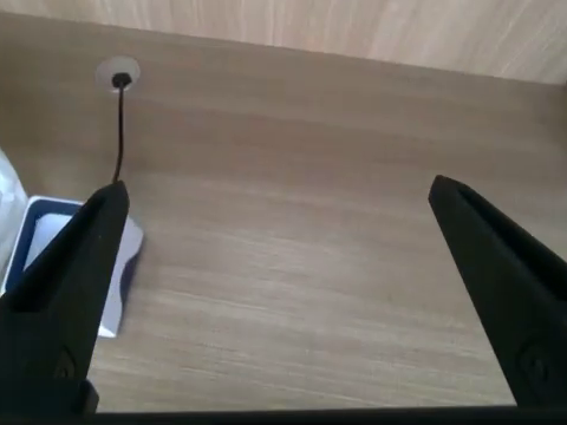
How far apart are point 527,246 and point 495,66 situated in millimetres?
528

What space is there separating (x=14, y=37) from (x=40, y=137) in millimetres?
170

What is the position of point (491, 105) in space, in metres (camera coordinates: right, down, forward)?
(0.276, -0.143, 0.539)

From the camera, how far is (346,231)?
0.436 meters

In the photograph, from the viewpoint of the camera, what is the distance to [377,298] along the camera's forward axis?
411 mm

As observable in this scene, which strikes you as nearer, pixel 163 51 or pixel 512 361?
pixel 512 361

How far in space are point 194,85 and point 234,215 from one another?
188mm

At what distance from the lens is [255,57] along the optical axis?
0.520m

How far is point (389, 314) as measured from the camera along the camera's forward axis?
407mm

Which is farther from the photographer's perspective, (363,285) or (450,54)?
(450,54)

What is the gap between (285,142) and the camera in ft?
1.551

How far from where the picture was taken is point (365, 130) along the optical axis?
49.6 cm

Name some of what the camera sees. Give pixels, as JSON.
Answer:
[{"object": "scanner", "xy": [125, 255]}]

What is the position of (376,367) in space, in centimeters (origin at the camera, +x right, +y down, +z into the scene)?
(8.9, 15.1, 38.5)

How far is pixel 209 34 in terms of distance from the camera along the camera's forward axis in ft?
1.629

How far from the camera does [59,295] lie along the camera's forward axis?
74 mm

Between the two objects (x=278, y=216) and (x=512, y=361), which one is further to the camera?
(x=278, y=216)
